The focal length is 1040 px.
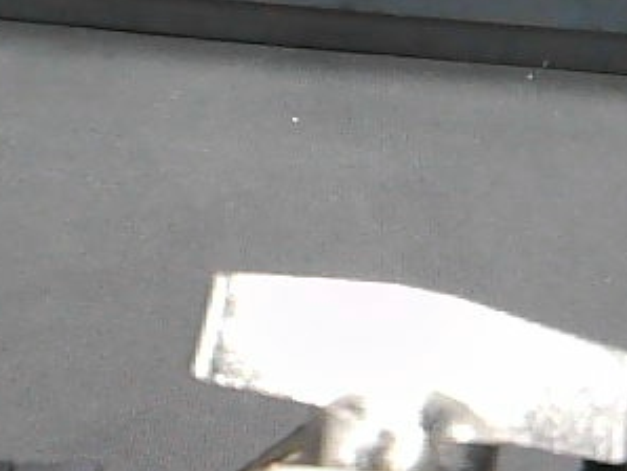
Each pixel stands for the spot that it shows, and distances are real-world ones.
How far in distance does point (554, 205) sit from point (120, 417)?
34.7 centimetres

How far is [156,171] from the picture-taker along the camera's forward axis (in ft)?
2.440

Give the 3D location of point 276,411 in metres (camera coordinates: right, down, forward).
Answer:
(-0.020, 0.096, 0.570)

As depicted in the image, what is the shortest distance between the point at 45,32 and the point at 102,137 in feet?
0.561

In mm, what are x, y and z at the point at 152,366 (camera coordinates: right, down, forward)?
(-91, 75, 592)

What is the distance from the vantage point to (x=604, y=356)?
107mm

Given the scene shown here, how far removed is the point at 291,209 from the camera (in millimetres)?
717

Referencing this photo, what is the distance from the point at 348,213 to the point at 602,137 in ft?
0.758

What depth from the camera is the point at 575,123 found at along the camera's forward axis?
828mm

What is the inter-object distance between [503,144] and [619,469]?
71.2 cm

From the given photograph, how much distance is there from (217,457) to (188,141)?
301 millimetres

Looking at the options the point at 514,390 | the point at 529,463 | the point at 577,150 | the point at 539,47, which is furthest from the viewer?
the point at 539,47

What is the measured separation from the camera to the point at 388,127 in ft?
2.649

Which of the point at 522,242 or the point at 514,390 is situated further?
the point at 522,242

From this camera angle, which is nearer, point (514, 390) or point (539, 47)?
point (514, 390)

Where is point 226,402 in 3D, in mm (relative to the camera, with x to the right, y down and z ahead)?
(-48, 92, 572)

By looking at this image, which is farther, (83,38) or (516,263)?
(83,38)

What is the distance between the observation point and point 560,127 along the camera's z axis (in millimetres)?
823

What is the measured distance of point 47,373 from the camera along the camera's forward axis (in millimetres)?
584

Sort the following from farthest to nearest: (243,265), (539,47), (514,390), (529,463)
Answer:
(539,47), (243,265), (529,463), (514,390)

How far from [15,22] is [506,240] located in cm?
46.9

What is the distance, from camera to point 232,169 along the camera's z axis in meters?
0.751

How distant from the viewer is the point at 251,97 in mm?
830
